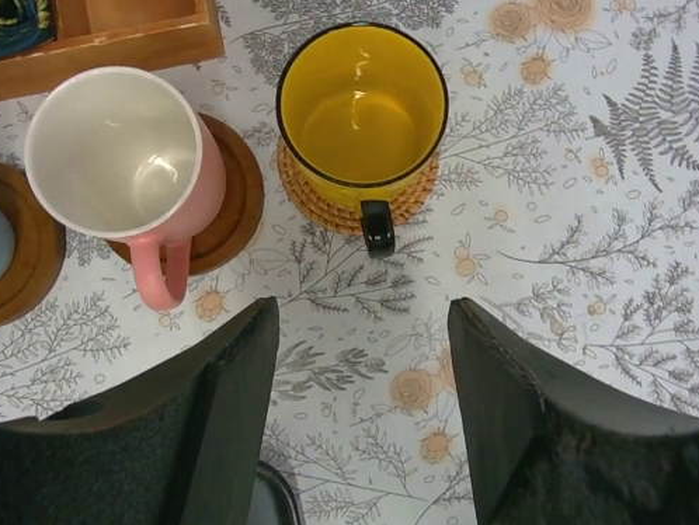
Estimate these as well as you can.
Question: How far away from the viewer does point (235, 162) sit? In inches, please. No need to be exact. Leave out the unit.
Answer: 14

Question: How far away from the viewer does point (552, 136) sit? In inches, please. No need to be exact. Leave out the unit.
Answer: 15

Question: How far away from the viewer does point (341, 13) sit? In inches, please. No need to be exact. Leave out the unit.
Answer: 15

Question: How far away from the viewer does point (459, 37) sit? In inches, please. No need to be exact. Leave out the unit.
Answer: 15

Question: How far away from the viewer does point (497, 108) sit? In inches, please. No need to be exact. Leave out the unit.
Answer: 15

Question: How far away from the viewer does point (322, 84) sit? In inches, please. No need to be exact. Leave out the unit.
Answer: 13

